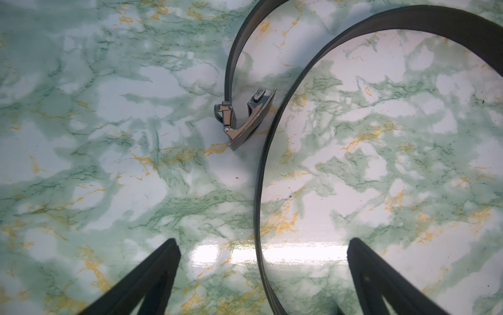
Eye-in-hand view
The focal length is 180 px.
What's the approach distance from the fingertips to the belt? Tell me briefly. Estimated 19.8 cm.
depth from camera for the buckle
Tell me briefly. Maybe 16.2 cm.
What move in the plane perpendicular to the gripper's axis makes the tool tip face the buckle head-on? Reply in plain English. Needs 0.1 cm to the right and 5.1 cm up to point at the buckle.
What is the two-direction offset between the gripper axis and the belt? Answer in a sentence. Slide 25.4 cm to the right and 11.6 cm up.
